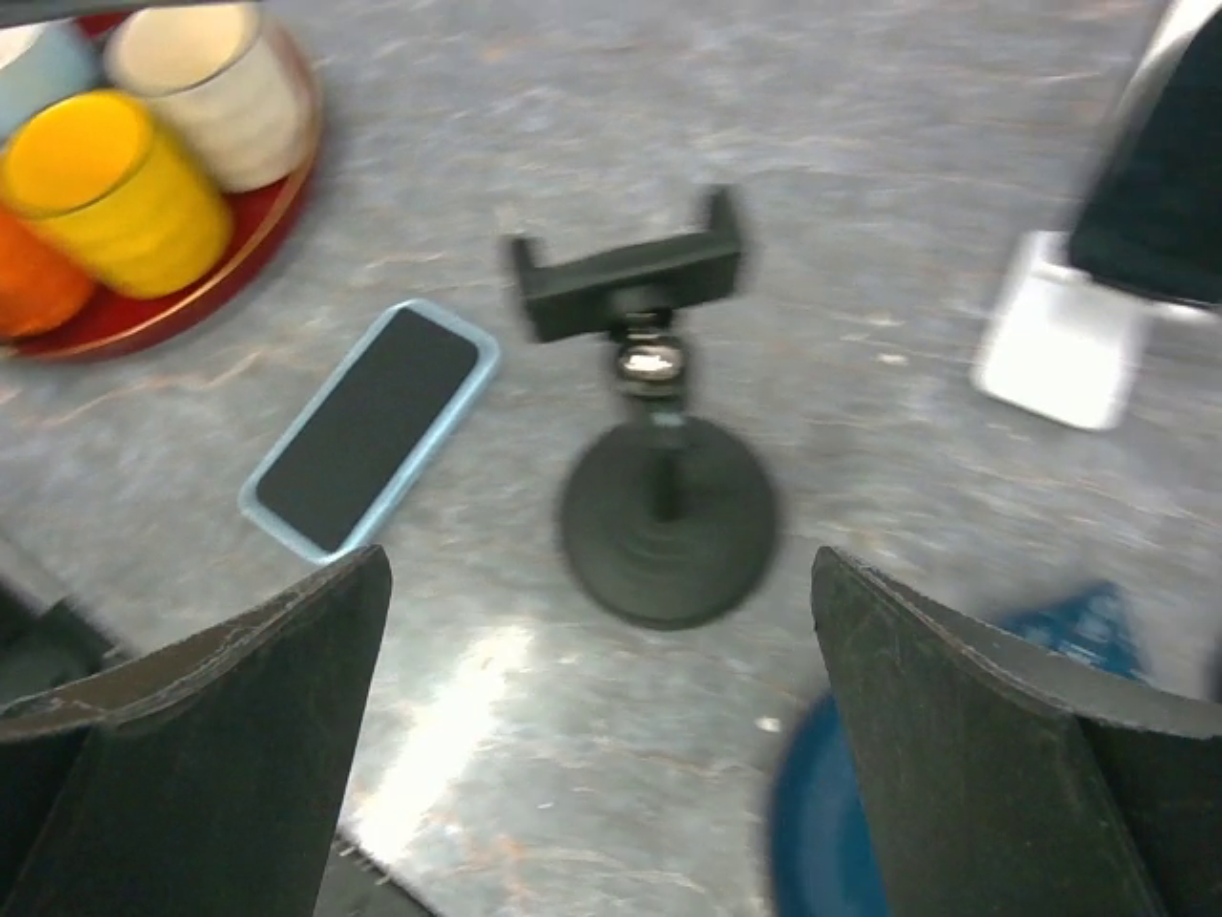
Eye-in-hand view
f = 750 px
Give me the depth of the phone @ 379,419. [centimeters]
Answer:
41.2
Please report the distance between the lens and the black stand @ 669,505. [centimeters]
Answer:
35.3
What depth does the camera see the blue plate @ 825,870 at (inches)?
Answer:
11.8
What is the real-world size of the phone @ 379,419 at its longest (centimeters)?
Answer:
15.7
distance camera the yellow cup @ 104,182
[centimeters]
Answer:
43.0
